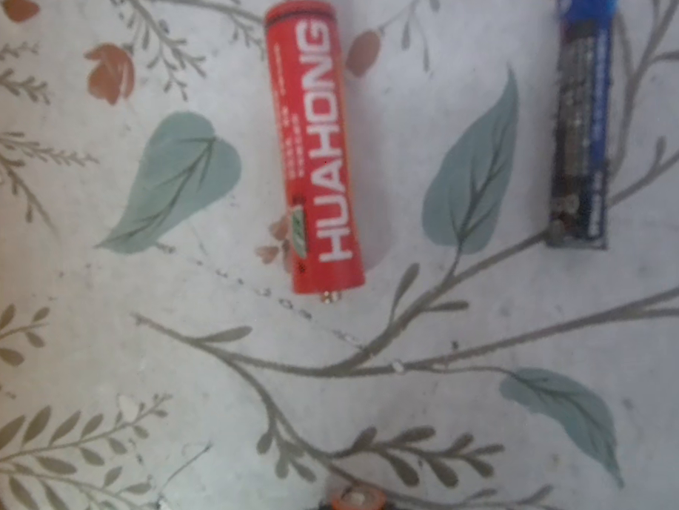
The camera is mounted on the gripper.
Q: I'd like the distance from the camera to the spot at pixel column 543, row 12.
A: 9.2 cm
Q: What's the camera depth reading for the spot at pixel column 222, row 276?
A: 10.3 cm
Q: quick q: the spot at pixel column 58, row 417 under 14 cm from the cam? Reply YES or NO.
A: YES
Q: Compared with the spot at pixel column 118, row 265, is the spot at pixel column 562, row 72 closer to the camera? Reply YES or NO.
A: YES
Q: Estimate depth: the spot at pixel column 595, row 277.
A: 9.2 cm
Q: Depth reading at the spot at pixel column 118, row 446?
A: 10.8 cm
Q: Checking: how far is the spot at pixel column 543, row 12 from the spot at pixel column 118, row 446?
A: 11.9 cm
